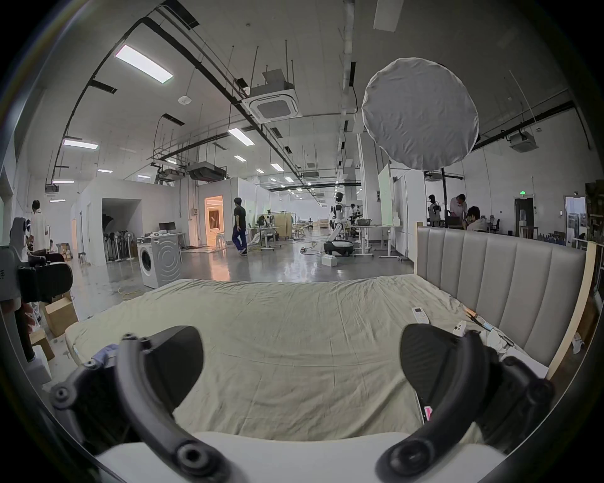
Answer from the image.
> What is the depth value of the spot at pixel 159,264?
215.7 cm
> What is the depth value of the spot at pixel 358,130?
437.1 cm
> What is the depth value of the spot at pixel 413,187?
270.0 cm
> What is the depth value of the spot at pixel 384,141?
112.5 cm
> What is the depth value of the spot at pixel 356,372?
40.2 cm
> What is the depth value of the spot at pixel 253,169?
762.4 cm
